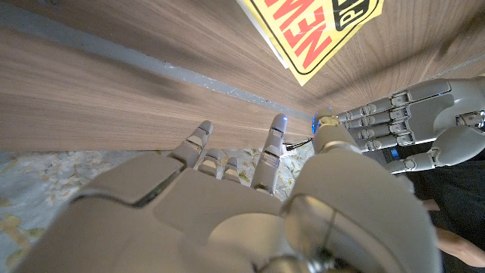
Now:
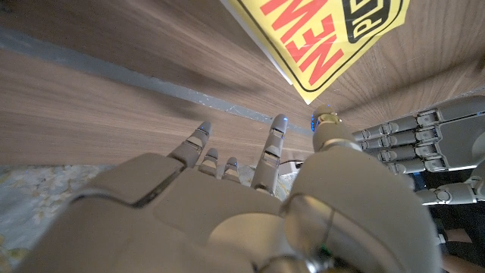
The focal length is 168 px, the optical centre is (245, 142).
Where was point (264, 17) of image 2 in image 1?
[267, 8]
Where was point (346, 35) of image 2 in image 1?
[334, 23]
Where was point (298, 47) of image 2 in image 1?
[294, 34]
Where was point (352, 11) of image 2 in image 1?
[339, 4]
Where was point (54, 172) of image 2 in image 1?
[59, 158]
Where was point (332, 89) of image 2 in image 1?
[321, 73]
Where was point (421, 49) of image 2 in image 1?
[396, 36]
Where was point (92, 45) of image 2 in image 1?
[117, 33]
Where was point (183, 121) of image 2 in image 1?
[186, 104]
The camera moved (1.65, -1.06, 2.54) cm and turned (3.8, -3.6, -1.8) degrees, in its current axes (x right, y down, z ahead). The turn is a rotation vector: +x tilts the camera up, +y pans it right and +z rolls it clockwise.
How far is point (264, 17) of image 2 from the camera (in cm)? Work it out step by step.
Match in image 1: (267, 8)
Lens distortion: small, but non-square pixels can throw off triangulation
Estimated depth: about 11.7 cm
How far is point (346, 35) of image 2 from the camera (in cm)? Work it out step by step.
Match in image 1: (334, 23)
Lens distortion: small, but non-square pixels can throw off triangulation
Estimated depth: about 14.7 cm
